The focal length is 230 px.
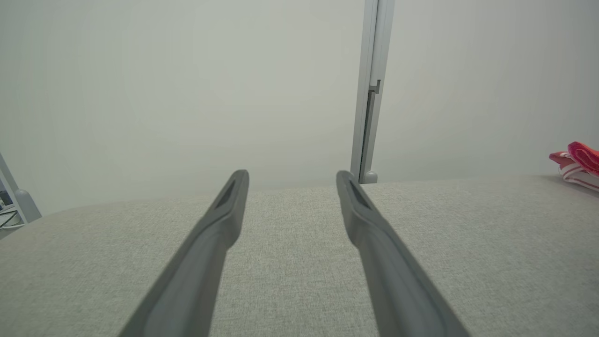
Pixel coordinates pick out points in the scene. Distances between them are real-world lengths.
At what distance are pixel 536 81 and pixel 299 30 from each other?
2.254ft

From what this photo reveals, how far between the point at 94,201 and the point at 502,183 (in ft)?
3.335

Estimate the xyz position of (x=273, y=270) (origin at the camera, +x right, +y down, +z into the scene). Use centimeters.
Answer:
(-2.6, 10.7, 22.1)

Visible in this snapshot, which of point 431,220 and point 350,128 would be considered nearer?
point 431,220

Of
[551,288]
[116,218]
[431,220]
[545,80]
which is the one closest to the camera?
[551,288]

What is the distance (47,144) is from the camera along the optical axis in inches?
23.55

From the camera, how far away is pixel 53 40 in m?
0.497

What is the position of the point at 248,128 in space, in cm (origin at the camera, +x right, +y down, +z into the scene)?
(-13.9, -8.6, 62.0)

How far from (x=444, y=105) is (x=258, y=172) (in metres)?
0.564

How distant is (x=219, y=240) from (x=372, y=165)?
2.235 ft

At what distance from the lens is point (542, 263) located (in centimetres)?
21.4

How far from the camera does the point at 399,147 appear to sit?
68.3 cm

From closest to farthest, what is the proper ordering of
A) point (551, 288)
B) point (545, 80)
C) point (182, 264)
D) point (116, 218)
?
point (182, 264) < point (551, 288) < point (116, 218) < point (545, 80)

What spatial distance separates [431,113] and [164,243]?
69.4 centimetres

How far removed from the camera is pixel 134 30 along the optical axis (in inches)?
19.92

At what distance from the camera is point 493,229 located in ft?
0.867

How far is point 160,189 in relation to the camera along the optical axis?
0.673 m

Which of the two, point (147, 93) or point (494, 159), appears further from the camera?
point (494, 159)

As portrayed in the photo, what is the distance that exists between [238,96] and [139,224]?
382mm

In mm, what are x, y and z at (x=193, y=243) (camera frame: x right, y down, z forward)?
(-30, 24, 64)

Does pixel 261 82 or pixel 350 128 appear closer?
pixel 261 82

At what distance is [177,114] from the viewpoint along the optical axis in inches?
23.28

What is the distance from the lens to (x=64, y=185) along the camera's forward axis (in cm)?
65.2
